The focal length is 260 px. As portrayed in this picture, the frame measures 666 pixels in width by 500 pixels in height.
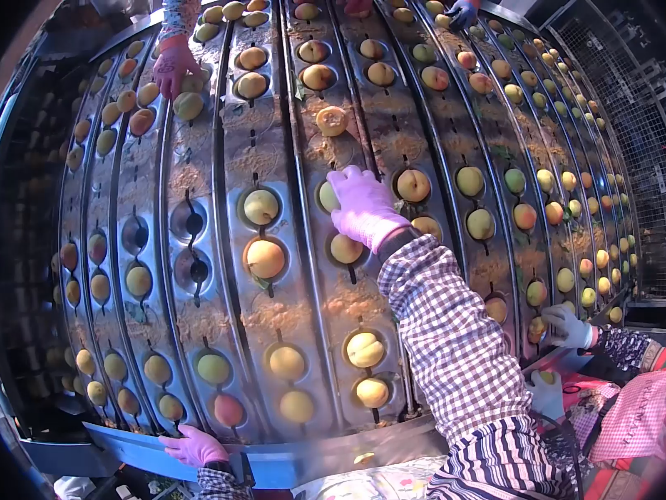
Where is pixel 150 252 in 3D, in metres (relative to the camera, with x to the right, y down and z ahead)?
(-0.356, 0.006, 0.408)

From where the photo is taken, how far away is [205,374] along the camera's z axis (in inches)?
15.20

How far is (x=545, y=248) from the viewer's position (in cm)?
46.7

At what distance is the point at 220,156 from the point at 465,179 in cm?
48.1

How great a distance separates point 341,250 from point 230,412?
36.8cm

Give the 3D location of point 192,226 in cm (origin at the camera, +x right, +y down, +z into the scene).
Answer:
(-40.1, -6.6, 64.6)

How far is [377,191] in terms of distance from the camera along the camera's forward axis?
35.8cm

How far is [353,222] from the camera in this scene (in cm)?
34.7

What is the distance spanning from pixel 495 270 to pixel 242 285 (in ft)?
1.606

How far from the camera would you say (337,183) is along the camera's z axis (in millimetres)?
382

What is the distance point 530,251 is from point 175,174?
0.785m

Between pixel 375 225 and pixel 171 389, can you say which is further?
pixel 171 389

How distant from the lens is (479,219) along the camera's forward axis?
17.27 inches

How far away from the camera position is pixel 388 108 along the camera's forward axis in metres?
0.457

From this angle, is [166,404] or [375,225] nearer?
[375,225]

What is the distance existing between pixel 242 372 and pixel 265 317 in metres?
0.119

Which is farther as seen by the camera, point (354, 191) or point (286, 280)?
point (286, 280)

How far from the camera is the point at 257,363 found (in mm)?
413

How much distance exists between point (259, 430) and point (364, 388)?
0.229 m

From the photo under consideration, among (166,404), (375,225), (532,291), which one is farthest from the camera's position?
(532,291)

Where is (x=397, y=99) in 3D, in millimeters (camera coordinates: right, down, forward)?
(134, -317, 461)

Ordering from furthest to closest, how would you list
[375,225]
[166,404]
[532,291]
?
1. [532,291]
2. [166,404]
3. [375,225]

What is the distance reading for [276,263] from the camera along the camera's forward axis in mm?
417
